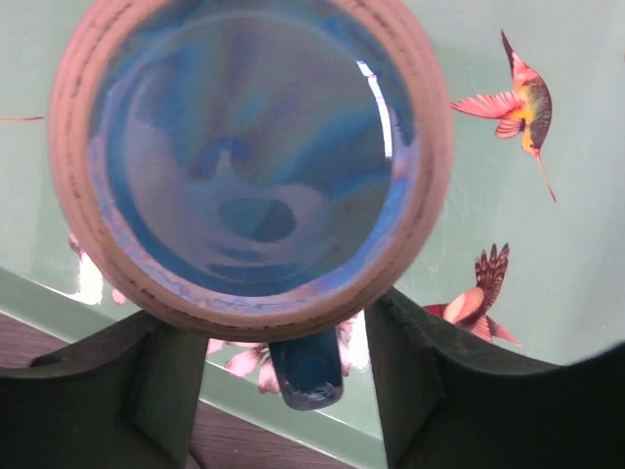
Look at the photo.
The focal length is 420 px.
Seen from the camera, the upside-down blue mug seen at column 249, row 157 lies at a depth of 8.0 cm.
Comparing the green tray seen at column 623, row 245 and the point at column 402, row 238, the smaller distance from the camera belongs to the point at column 402, row 238.
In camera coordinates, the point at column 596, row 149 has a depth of 20.9 cm.
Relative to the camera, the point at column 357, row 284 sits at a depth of 8.8 cm.
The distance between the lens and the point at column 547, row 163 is 20.9 cm.
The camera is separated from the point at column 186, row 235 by 8.2 cm.
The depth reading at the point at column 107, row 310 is 20.5 cm.
